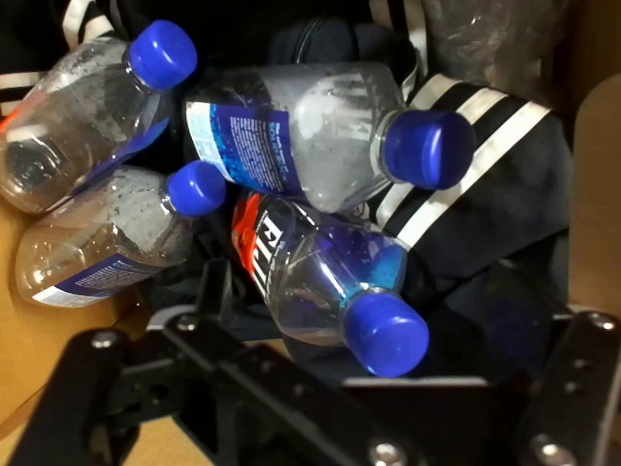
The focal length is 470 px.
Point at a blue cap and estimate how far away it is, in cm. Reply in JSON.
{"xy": [162, 49], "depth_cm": 24.3}
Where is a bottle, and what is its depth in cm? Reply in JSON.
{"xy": [90, 115], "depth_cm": 26.4}
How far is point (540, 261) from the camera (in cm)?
21.6
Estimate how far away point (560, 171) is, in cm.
20.5
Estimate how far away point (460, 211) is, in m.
0.229
